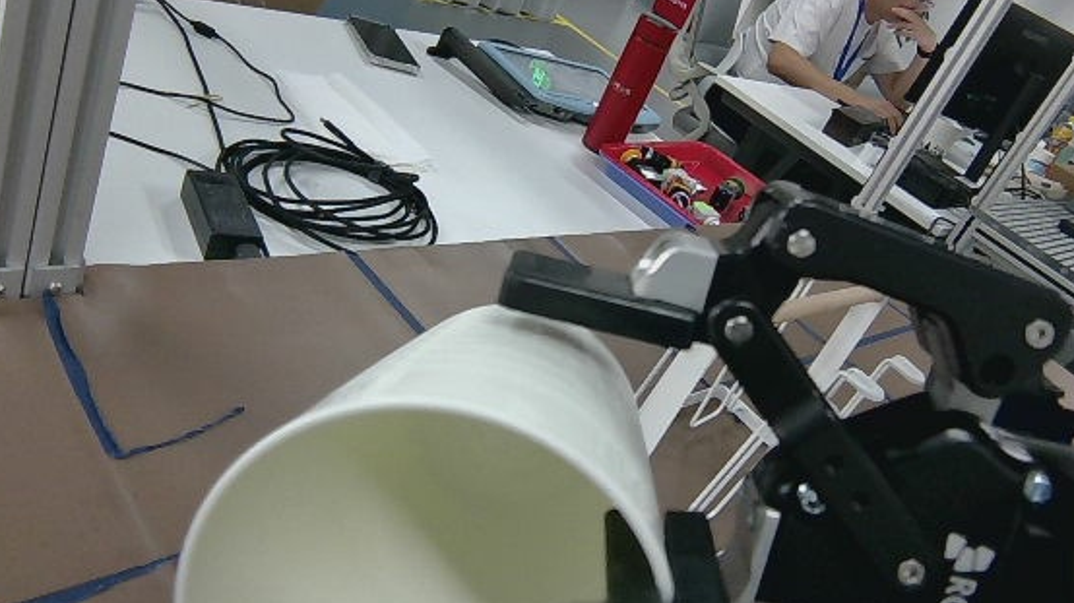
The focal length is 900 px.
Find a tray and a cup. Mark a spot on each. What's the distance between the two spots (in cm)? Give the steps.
Tray: pixel (696, 158), depth ~ 152.2 cm
Cup: pixel (425, 510), depth ~ 20.0 cm
Gap in the image plane ~ 28.9 cm
Depth gap = 152.2 - 20.0 = 132.2 cm
Distance = sqrt(gap in the image plane**2 + depth gap**2) = sqrt(28.9**2 + 132.2**2) = 135.3 cm
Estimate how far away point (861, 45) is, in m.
2.820
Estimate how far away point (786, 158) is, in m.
2.165
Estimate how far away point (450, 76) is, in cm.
141.5
